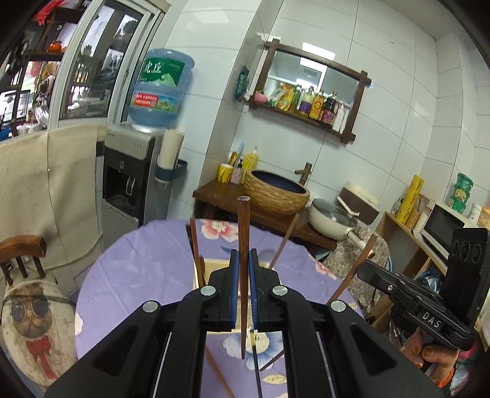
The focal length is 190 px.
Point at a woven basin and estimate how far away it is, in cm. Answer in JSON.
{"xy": [276, 194], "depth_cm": 88.7}
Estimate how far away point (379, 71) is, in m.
0.841
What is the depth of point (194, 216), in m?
1.071
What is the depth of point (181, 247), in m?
0.517
